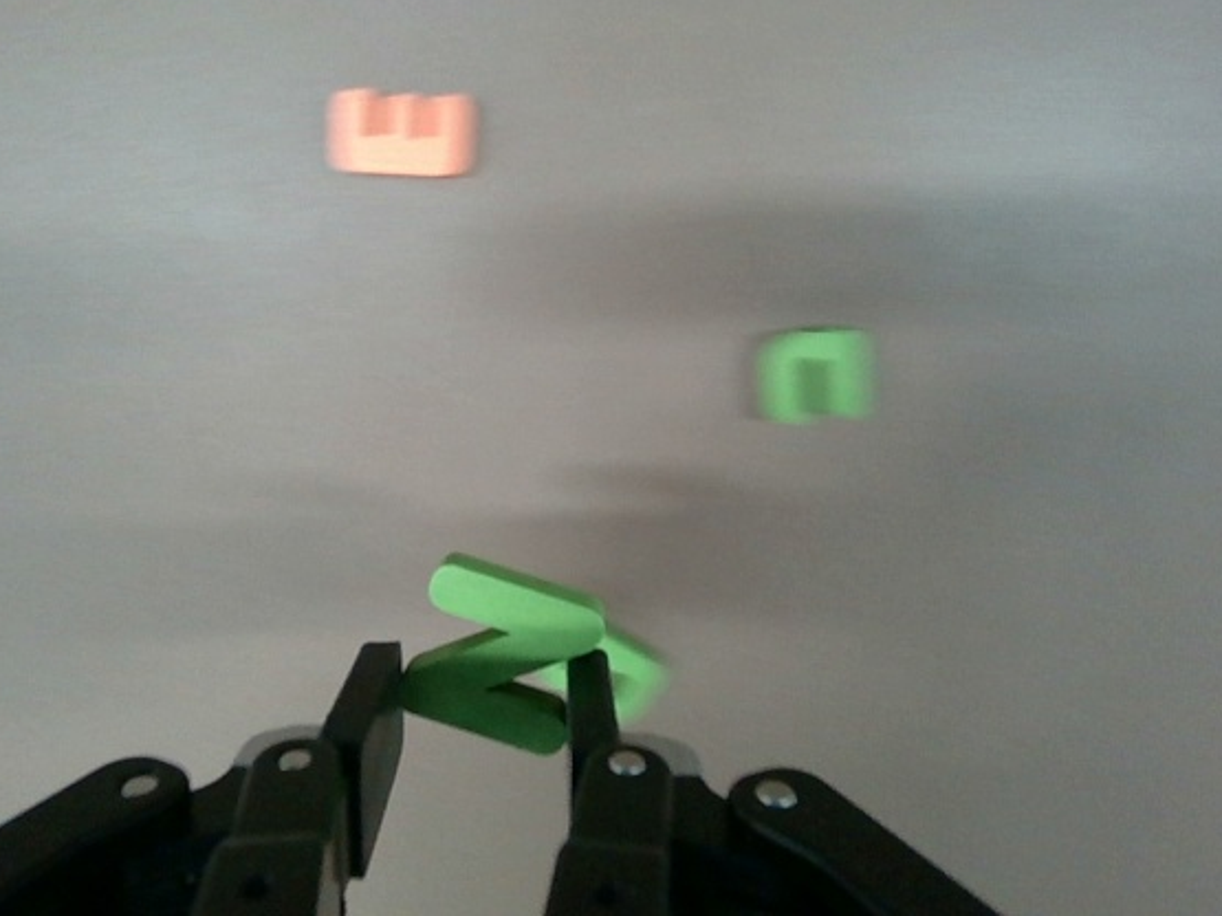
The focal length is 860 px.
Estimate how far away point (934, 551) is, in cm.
23.4
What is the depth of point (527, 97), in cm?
21.4
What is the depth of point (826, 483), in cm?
23.1
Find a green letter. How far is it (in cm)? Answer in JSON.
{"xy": [496, 657], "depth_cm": 15.1}
